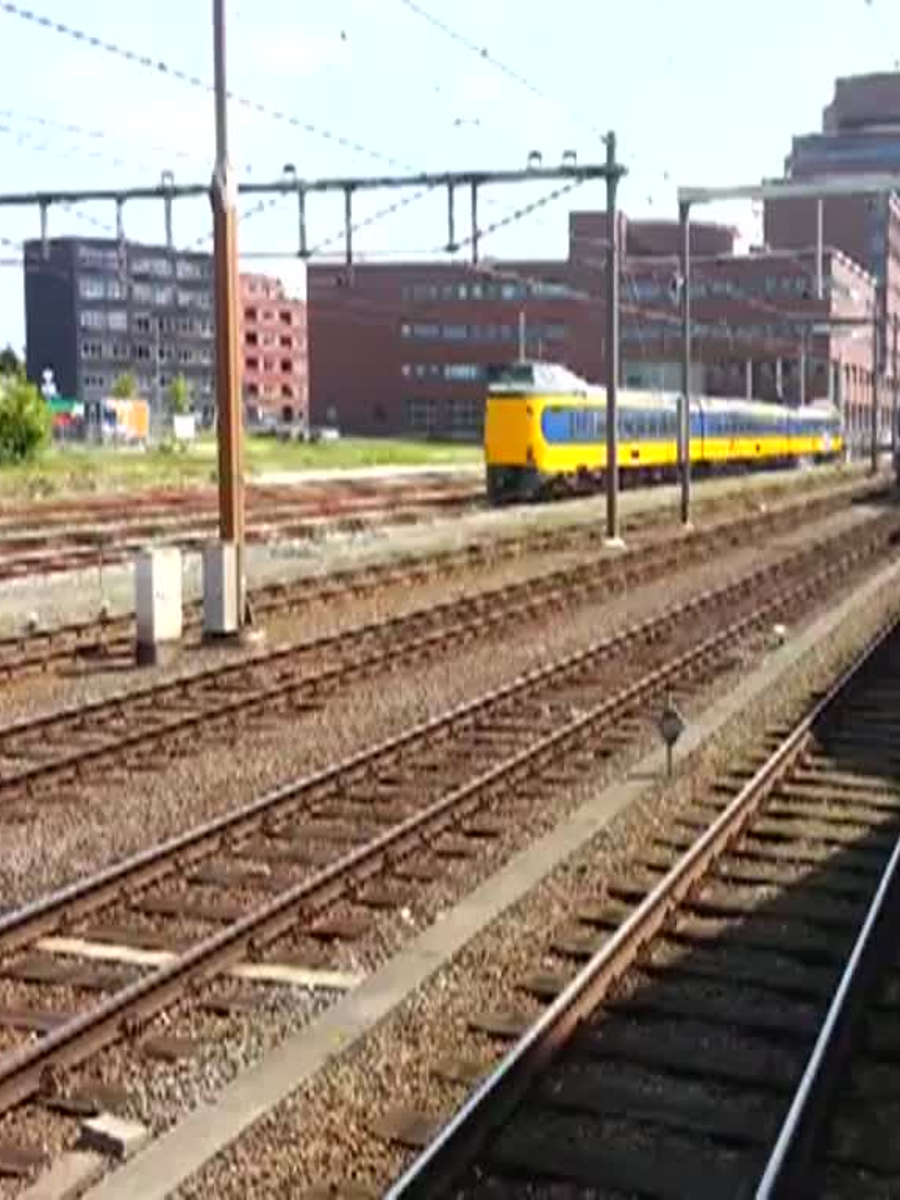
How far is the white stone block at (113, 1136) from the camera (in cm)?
450.4
